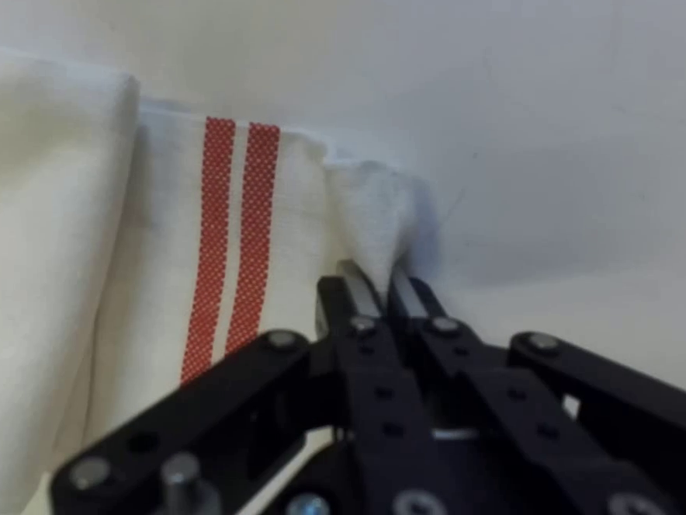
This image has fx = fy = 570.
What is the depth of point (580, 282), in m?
0.158
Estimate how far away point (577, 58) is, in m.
0.151
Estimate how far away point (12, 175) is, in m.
0.189
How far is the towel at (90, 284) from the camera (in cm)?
20.0
